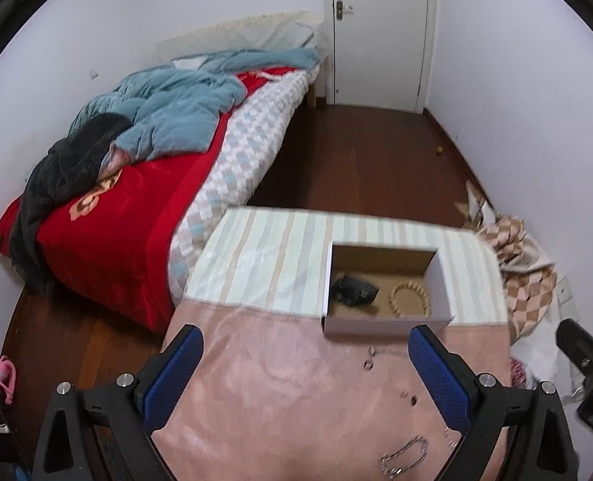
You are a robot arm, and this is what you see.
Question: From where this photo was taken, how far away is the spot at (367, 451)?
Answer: Approximately 0.23 meters.

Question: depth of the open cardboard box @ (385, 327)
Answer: Approximately 0.31 meters.

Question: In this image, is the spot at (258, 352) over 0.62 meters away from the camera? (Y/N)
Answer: N.

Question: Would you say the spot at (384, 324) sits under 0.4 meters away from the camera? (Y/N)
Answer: Y.

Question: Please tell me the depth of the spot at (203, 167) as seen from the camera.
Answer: Approximately 0.59 meters.

